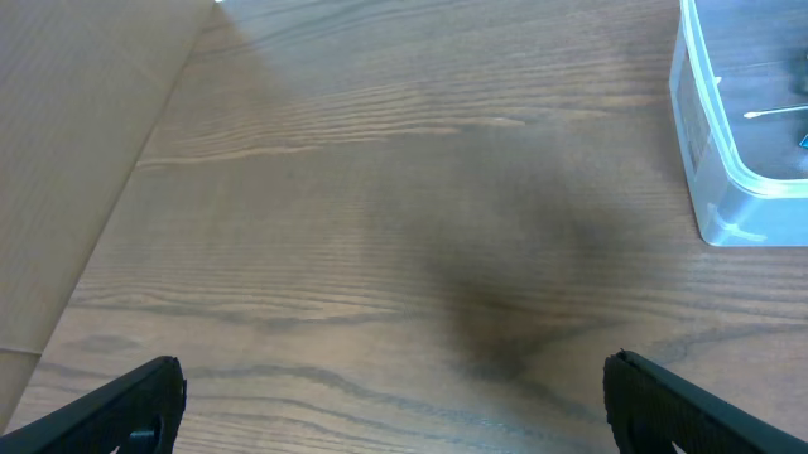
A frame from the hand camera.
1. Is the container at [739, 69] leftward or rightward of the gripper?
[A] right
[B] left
A
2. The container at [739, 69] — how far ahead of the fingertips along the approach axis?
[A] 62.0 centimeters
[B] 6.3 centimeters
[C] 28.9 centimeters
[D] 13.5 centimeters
C
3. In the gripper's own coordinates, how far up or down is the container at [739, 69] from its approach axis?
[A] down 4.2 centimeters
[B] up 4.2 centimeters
B
